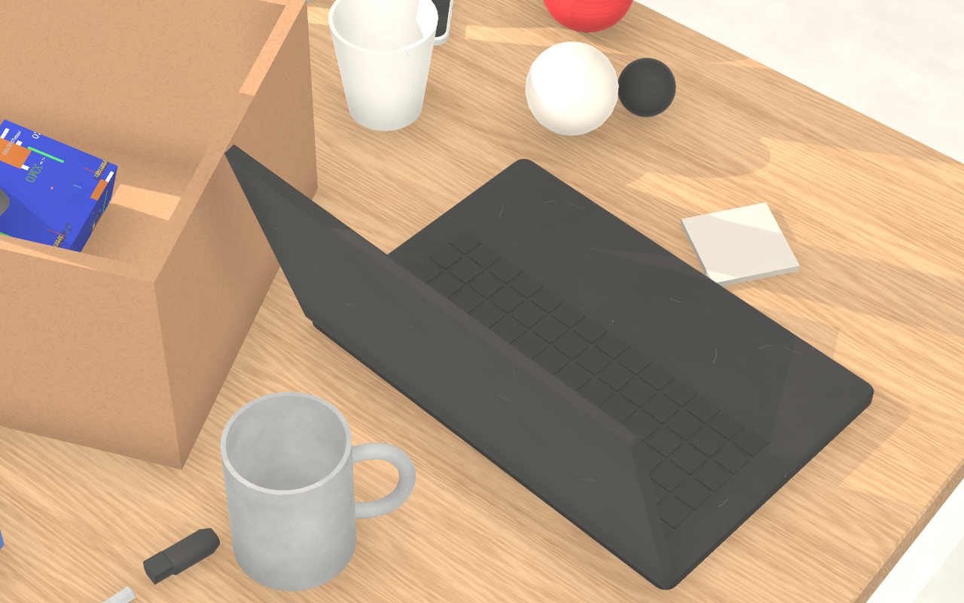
Operator: Depth check: is the ball located at <571, 88> in front of the surface at <601, 572> from the camera's point of view? (Y/N)
Robot: N.
Operator: What depth would a depth sensor at the camera report for the plug located at <181, 555>?
Robot: About 1197mm.
Operator: camera to the laptop located at <594, 331> distance pls
Robot: About 1322mm.
Operator: Which of the surface at <401, 493> and the surface at <120, 231> is at the front, depth-wise?
Robot: The surface at <401, 493>.
Operator: how far away is the surface at <337, 417> from the camera in this shot
Robot: About 1168mm.
Operator: please estimate depth for the surface at <250, 402>
Robot: About 1171mm.
